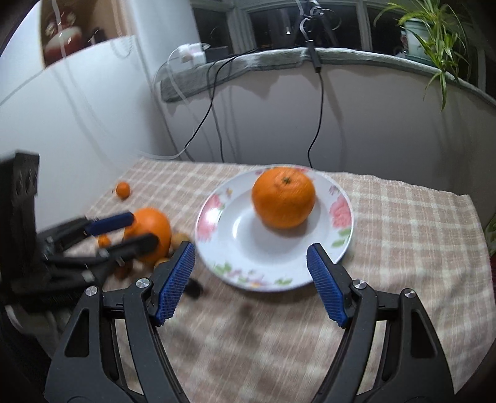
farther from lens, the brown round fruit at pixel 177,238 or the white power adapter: The white power adapter
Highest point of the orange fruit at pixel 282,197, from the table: 6.3 cm
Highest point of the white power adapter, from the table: 26.2 cm
